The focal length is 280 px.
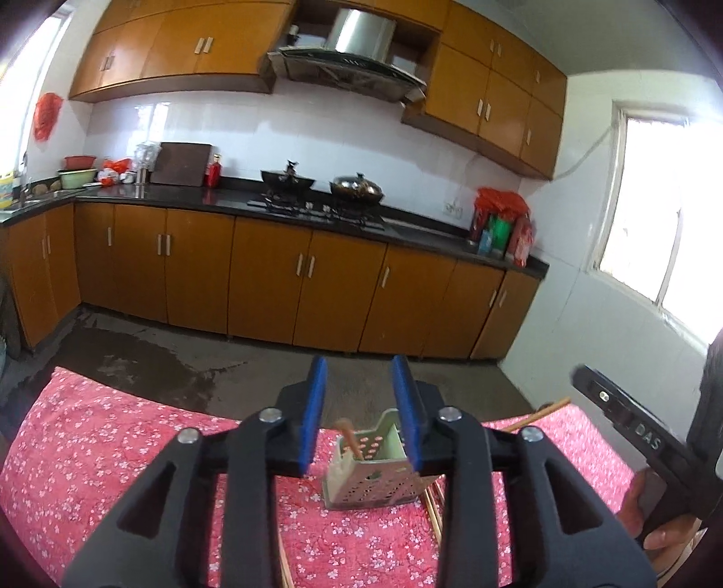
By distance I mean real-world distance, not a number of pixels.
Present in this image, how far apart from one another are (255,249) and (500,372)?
6.202ft

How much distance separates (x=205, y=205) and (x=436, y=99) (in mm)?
1370

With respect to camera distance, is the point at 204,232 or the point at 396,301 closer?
the point at 204,232

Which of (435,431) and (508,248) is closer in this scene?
(435,431)

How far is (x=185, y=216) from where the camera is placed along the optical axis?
1122 millimetres

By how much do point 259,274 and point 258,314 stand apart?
23.3 centimetres

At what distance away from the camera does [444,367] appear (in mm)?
1793

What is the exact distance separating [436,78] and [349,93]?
1.952 ft

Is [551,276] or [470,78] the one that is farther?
[551,276]

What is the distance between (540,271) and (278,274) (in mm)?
1697

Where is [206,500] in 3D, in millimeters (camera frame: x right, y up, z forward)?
(-43, -57, 53)

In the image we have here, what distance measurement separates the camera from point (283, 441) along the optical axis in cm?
7.2

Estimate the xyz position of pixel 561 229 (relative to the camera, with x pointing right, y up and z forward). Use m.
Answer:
(1.397, 0.452, 1.516)

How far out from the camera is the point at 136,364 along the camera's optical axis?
1063 millimetres

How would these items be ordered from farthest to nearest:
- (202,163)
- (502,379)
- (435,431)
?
1. (502,379)
2. (202,163)
3. (435,431)

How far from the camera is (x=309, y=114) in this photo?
59.65 inches

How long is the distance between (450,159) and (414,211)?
19.55 inches

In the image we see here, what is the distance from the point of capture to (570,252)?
1426 mm

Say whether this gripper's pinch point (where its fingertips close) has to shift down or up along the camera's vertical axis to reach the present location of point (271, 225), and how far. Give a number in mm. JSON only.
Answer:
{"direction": "up", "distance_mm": 363}

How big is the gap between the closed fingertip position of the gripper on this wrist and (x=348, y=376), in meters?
1.439

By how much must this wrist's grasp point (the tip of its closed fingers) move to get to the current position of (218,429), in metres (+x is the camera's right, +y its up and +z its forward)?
(-0.207, -0.161, 0.204)

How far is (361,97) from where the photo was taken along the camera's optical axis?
1.519m

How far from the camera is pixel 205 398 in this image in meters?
1.078

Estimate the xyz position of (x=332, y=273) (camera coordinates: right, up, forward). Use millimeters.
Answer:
(-136, 108, 1396)

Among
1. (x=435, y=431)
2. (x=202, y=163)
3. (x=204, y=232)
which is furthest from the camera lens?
(x=202, y=163)

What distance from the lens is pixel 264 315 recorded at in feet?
4.701

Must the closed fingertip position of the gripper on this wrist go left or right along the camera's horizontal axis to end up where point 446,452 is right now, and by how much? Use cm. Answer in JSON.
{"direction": "right", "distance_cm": 2.5}
